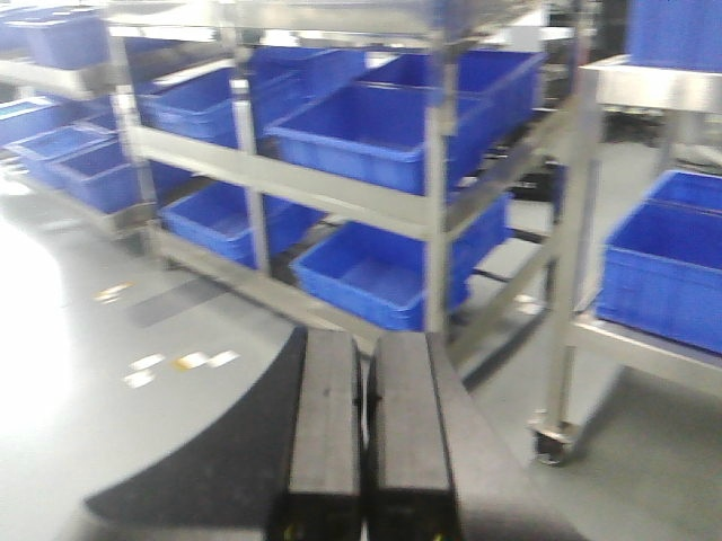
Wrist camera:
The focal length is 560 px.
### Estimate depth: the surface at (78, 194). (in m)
2.37 metres

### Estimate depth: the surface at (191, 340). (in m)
1.80 metres

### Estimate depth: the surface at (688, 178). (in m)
1.24 metres

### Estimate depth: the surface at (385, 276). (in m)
1.67 metres

